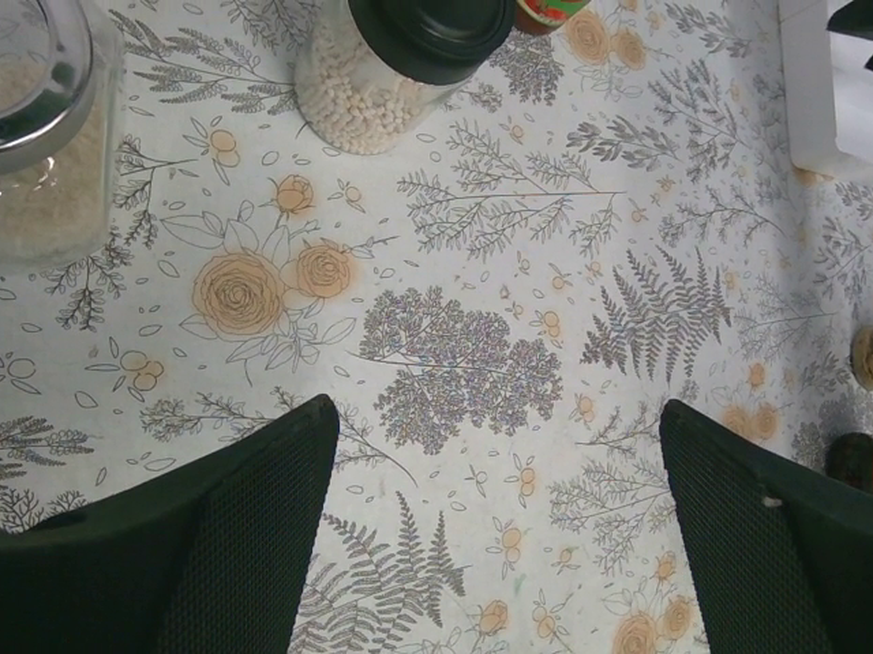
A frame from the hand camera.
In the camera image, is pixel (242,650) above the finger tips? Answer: No
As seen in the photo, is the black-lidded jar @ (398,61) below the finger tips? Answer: No
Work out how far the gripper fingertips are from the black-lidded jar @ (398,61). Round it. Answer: About 15 centimeters
